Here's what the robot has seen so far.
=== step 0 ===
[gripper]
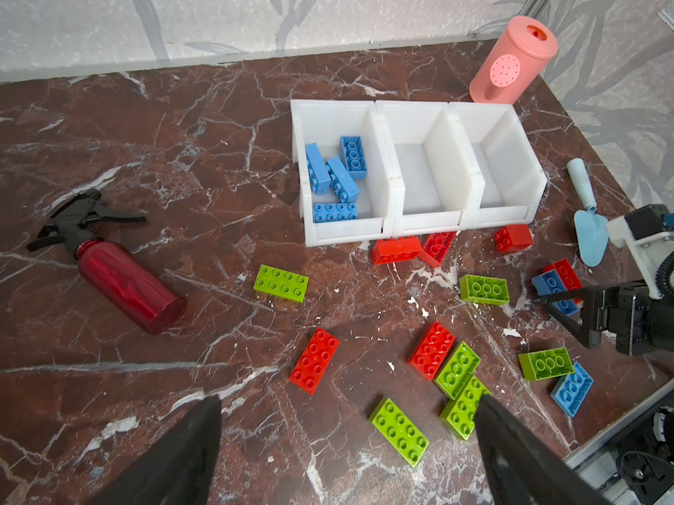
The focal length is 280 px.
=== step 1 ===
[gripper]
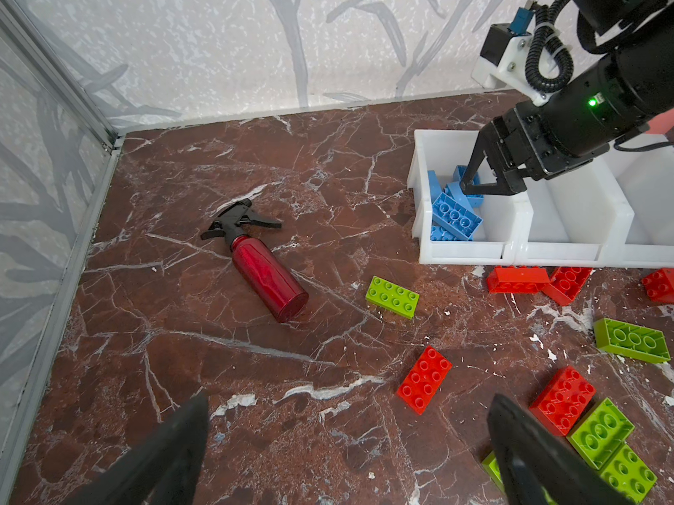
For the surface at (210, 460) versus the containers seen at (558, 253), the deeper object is the containers seen at (558, 253).
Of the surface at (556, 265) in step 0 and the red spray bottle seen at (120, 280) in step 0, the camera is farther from the surface at (556, 265) in step 0.
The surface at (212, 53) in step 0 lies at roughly 52 centimeters from the camera.
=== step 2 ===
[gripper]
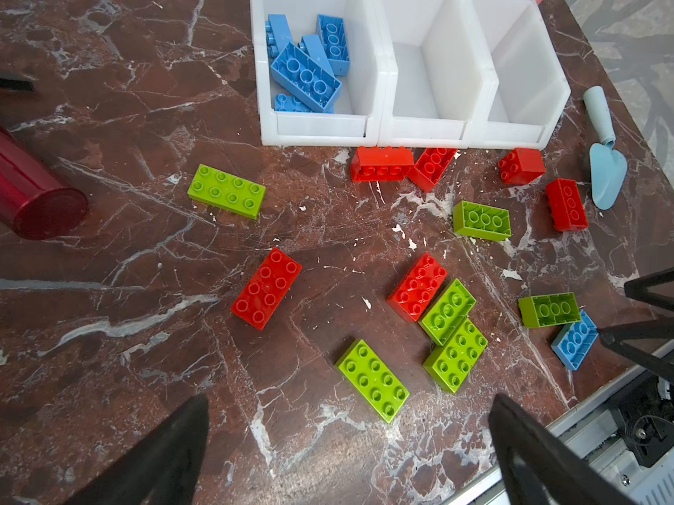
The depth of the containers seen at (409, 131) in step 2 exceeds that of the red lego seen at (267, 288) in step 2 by 6 centimeters.
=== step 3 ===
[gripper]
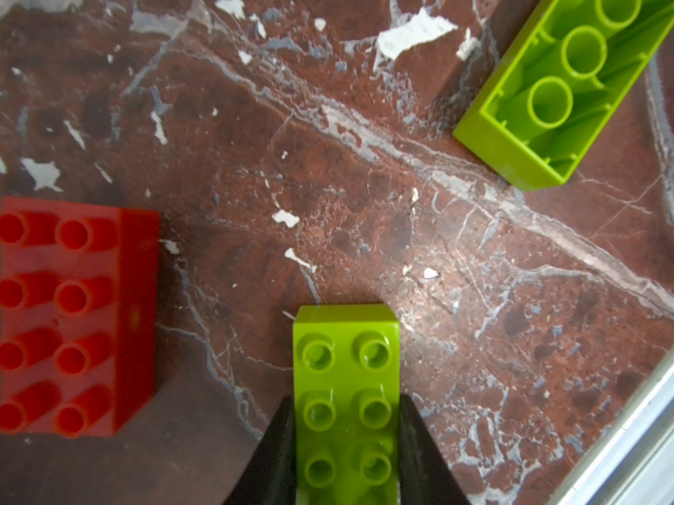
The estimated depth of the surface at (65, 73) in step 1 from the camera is 48 centimeters.
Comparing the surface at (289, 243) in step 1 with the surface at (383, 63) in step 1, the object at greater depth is the surface at (383, 63) in step 1.
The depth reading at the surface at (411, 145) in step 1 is 51 centimeters.
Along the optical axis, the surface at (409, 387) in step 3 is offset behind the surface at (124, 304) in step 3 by 2 centimeters.
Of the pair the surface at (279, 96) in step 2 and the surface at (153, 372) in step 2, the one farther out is the surface at (279, 96) in step 2.
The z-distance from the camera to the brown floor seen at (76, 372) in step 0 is 31 centimeters.
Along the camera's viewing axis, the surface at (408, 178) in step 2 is 34 centimeters out.
